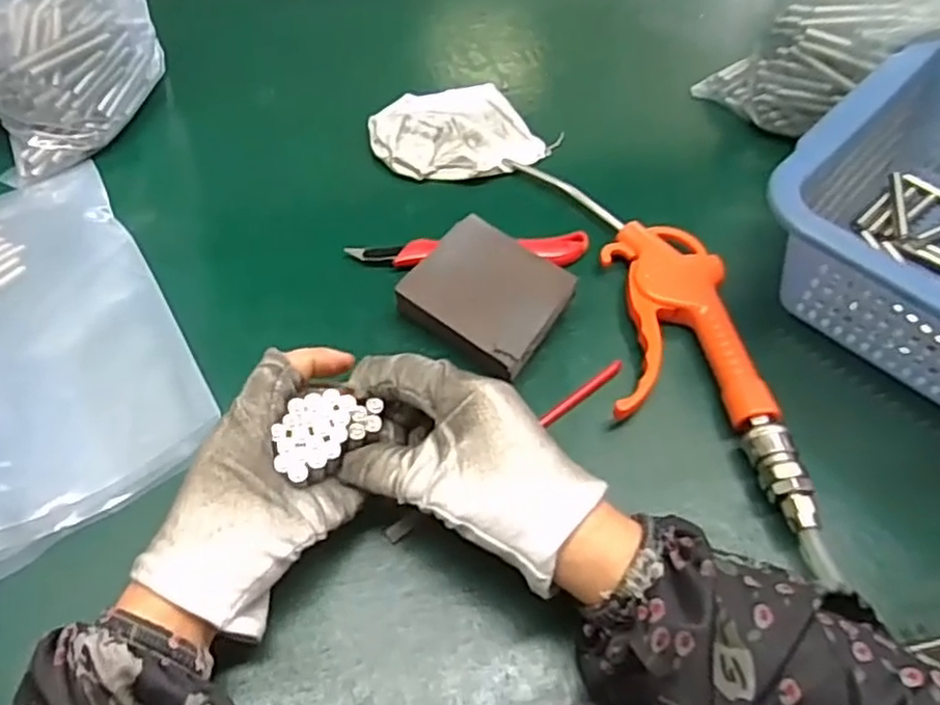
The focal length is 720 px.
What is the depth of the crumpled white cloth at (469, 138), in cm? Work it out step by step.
Edge pixels: (370, 147), (529, 127)
Physical size ≈ 11.7 cm
Size in pixels = √((529 - 370)² + (147 - 127)²) = 160 px
Distance = focal length · physical size / size in pixels = 720 · 11.7 / 160 = 52.6 cm
